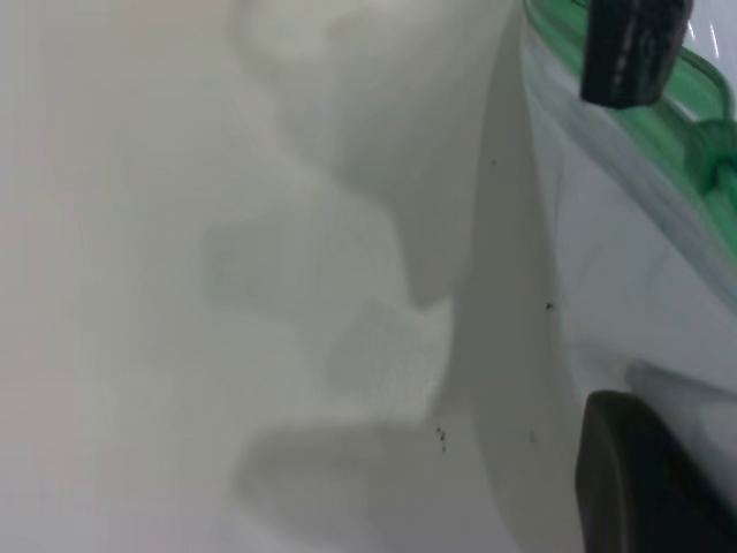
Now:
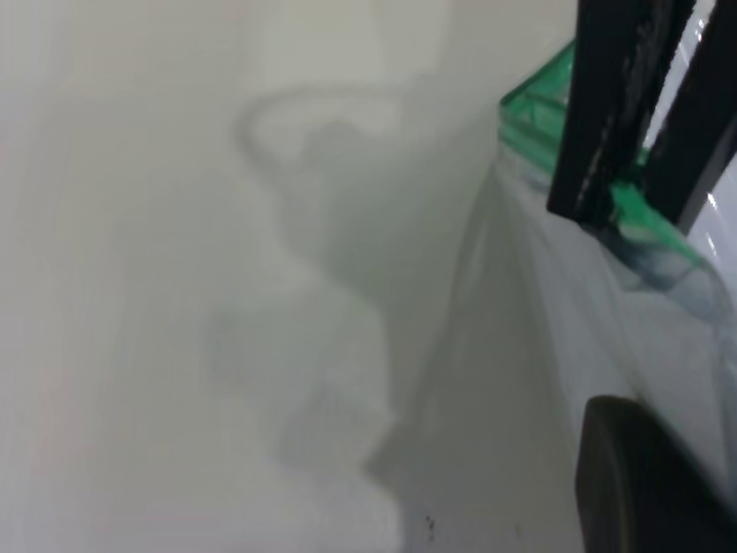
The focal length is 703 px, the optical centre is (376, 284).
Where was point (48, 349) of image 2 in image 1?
[22, 273]
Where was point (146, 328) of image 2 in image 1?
[124, 244]
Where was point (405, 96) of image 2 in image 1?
out of view
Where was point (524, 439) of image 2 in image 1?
[539, 339]
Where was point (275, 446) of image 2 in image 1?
[274, 362]
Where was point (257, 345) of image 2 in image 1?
[246, 255]
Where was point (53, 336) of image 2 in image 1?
[25, 258]
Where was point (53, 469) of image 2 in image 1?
[42, 399]
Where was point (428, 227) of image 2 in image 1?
[427, 111]
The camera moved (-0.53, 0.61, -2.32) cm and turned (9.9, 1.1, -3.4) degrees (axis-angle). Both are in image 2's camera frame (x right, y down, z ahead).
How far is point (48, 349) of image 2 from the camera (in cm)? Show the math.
Same point in image 1: (22, 273)
Lens distortion: small
Corrected for the turn = (22, 273) rotated by (-9.9, -1.1, 3.4) degrees = (-1, 374)
Parallax in x = -1 - 48 = -49 px
Pixels from centre = -1 - 376 = -377 px
Depth = (focal length × move right - pixels from centre × move ahead) / parallax = (703 × (-0.53) - (-377) × (-2.32)) / (-49) = (-372.59 - 874.64) / (-49) = -1247.23 / (-49) = 25.5 cm
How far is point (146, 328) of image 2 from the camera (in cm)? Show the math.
Same point in image 1: (124, 244)
Lens distortion: small
Corrected for the turn = (124, 244) rotated by (-9.9, -1.1, 3.4) degrees = (107, 350)
Parallax in x = 107 - 146 = -39 px
Pixels from centre = 107 - 376 = -269 px
Depth = (focal length × move right - pixels from centre × move ahead) / parallax = (703 × (-0.53) - (-269) × (-2.32)) / (-39) = (-372.59 - 624.08) / (-39) = -996.67 / (-39) = 25.6 cm
